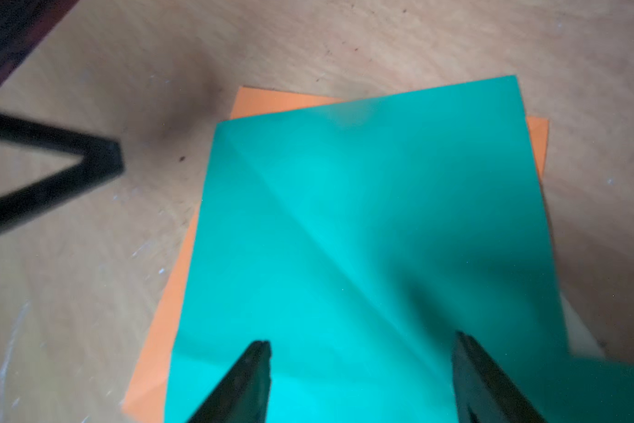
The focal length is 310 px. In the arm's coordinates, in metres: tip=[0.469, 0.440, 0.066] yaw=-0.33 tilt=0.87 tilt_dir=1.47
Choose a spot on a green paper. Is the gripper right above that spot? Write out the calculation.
Green paper: pixel (374, 238)
Going straight down, the gripper lands at: (384, 340)
Error right in the image ≈ -0.004 m
Error up in the image ≈ 0.044 m
Image right, in the arm's axes = (cos(yaw), sin(yaw)) = (cos(-0.33), sin(-0.33)) = (0.946, -0.324)
Image up, in the arm's axes = (-sin(yaw), cos(yaw)) = (0.324, 0.946)
Move = error right × image right + error up × image up = -0.004 × (0.946, -0.324) + 0.044 × (0.324, 0.946) = (0.010, 0.043) m
Goal = tip + move = (0.469, 0.440) + (0.010, 0.043) = (0.479, 0.483) m
Distance to move = √(0.010² + 0.043²) = 0.044 m
Lined up (within 0.02 m)? 0.044 ≥ 0.02, so no
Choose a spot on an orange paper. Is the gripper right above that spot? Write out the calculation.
Orange paper: pixel (255, 102)
Going straight down, the gripper lands at: (384, 340)
Error right in the image ≈ -0.084 m
Error up in the image ≈ 0.134 m
Image right, in the arm's axes = (cos(yaw), sin(yaw)) = (cos(-0.33), sin(-0.33)) = (0.946, -0.324)
Image up, in the arm's axes = (-sin(yaw), cos(yaw)) = (0.324, 0.946)
Move = error right × image right + error up × image up = -0.084 × (0.946, -0.324) + 0.134 × (0.324, 0.946) = (-0.036, 0.154) m
Goal = tip + move = (0.469, 0.440) + (-0.036, 0.154) = (0.433, 0.594) m
Distance to move = √((-0.036)² + 0.154²) = 0.158 m
Lined up (within 0.02 m)? 0.158 ≥ 0.02, so no
